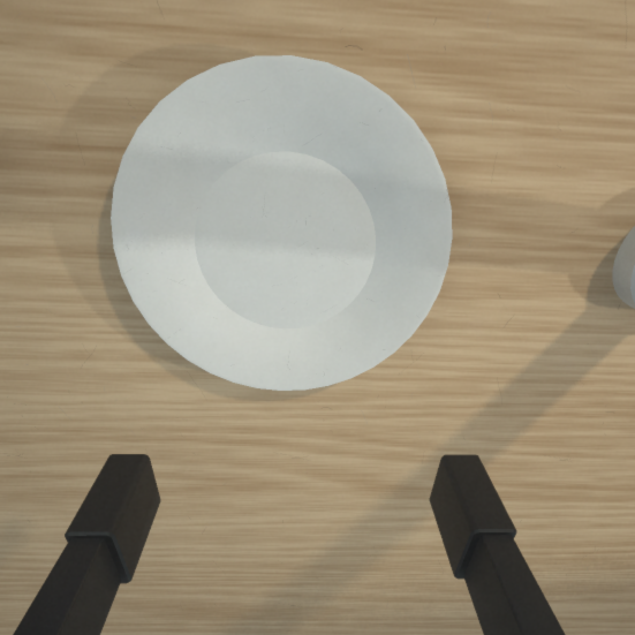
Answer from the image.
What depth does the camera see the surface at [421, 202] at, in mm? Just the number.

229

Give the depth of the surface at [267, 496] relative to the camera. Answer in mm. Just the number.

368

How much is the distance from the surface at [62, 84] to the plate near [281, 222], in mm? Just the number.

143

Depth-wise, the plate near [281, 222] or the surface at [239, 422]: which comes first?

plate near [281, 222]

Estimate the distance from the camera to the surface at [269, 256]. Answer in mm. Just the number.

253

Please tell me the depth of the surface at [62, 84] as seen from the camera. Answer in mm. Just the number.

207

